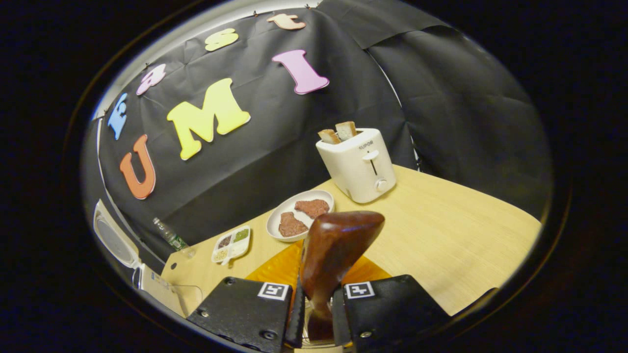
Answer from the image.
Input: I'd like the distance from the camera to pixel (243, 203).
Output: It's roughly 614 millimetres from the lens.
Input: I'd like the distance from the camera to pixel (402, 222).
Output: It's roughly 257 millimetres from the lens.
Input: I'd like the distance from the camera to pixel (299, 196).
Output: It's roughly 502 millimetres from the lens.
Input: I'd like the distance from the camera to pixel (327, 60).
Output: It's roughly 567 millimetres from the lens.
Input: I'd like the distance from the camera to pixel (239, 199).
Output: It's roughly 607 millimetres from the lens.
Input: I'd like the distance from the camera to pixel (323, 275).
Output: It's roughly 63 millimetres from the lens.
